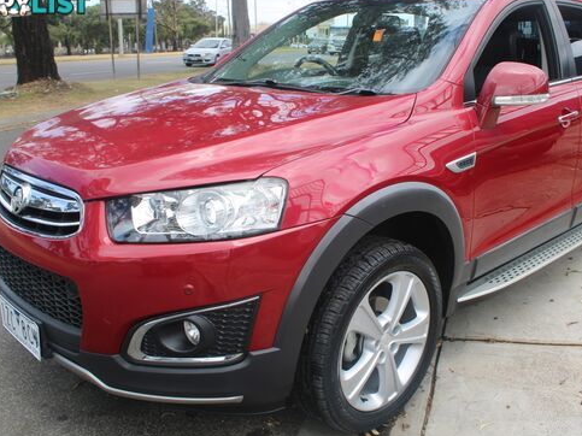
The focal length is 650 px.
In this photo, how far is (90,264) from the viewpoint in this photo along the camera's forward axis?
2038 millimetres

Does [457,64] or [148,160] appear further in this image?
[457,64]

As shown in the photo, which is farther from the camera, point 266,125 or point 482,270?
point 482,270

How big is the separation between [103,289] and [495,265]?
1.87 metres

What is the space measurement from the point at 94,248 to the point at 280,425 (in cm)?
110

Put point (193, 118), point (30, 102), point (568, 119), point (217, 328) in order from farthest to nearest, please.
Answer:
1. point (30, 102)
2. point (568, 119)
3. point (193, 118)
4. point (217, 328)

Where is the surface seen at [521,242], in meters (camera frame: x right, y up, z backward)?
(1.15, -0.12, -3.18)

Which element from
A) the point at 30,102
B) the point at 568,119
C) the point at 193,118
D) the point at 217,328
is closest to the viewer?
the point at 217,328

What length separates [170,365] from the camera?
2.11 meters

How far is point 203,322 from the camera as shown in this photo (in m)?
2.04

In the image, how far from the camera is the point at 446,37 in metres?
2.94

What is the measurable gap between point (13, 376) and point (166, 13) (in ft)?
221

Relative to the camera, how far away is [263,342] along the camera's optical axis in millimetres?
2093

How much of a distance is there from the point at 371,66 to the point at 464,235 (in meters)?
0.92

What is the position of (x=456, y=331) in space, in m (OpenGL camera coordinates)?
(0.86, -0.59, -3.35)

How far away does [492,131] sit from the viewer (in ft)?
9.13

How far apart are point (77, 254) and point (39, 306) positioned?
16.6 inches

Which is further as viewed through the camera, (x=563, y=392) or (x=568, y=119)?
(x=568, y=119)

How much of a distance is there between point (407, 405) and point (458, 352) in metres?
0.54

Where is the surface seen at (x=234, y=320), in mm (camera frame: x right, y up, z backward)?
(-178, -326, -2060)

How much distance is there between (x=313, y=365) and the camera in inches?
87.2

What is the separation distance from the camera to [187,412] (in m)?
2.69

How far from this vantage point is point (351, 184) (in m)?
2.21
